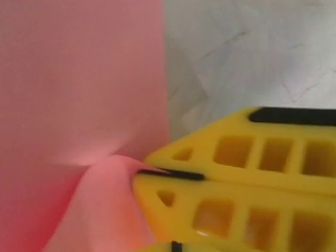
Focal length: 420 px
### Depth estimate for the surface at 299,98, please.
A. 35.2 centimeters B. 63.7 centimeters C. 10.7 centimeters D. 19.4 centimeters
D.

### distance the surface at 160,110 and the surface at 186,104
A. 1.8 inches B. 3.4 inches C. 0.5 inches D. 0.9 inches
C.

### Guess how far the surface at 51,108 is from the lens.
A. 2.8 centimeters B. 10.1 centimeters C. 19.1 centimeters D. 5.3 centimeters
B.

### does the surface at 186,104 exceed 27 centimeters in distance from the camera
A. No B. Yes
A.

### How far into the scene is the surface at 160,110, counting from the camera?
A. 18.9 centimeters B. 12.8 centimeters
B.

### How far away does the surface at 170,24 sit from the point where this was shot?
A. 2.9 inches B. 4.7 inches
B.

